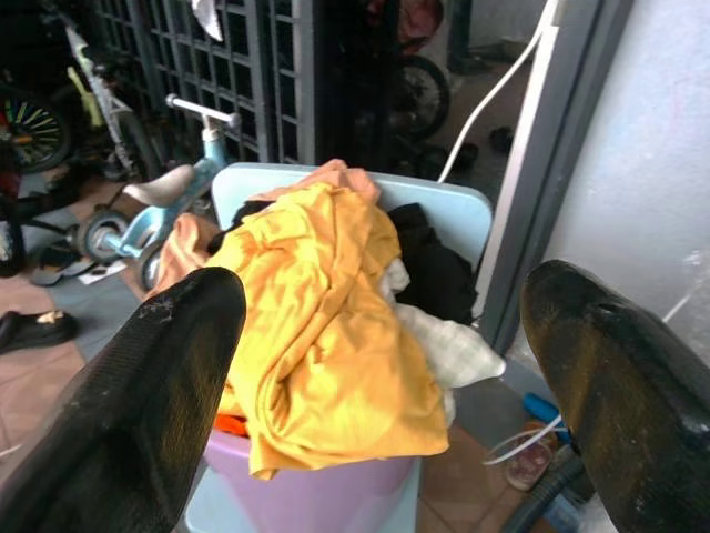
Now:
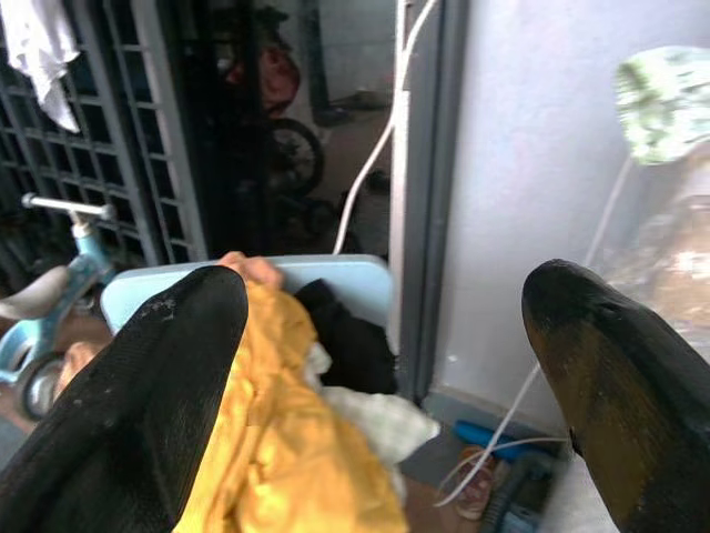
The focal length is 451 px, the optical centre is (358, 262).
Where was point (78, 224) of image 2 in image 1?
[207, 129]
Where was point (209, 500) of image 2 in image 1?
[267, 364]
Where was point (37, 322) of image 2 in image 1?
[162, 211]
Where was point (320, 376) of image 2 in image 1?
[394, 292]
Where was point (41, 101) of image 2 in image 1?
[194, 6]
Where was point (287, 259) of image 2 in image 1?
[389, 177]
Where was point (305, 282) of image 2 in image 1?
[401, 203]
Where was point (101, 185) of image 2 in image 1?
[233, 96]
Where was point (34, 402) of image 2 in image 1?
[150, 278]
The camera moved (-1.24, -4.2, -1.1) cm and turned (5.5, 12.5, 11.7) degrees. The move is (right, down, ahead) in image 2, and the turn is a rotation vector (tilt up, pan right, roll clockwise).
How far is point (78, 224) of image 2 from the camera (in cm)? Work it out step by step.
Match in image 1: (207, 129)
Lens distortion: small
Without the rotation = (207, 129) rotated by (-5.5, -12.5, -11.7) degrees = (70, 209)
Shift in y = 209 - 224 = -15 px
Pixels from centre = 209 - 262 = -53 px
Depth = (focal length * move down - pixels from centre * move ahead) / shift = (451 * (-4.2) - (-53) * (-1.1)) / (-15) = (-1894.2 - 58.3) / (-15) = -1952.5 / (-15) = 130.2 cm
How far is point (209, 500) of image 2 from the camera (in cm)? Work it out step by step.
Match in image 1: (267, 364)
Lens distortion: small
Without the rotation = (267, 364) rotated by (-5.5, -12.5, -11.7) degrees = (185, 448)
Shift in y = 448 - 500 = -52 px
Pixels from centre = 448 - 262 = 186 px
Depth = (focal length * move down - pixels from centre * move ahead) / shift = (451 * (-4.2) - 186 * (-1.1)) / (-52) = (-1894.2 - (-204.6)) / (-52) = -1689.6 / (-52) = 32.5 cm
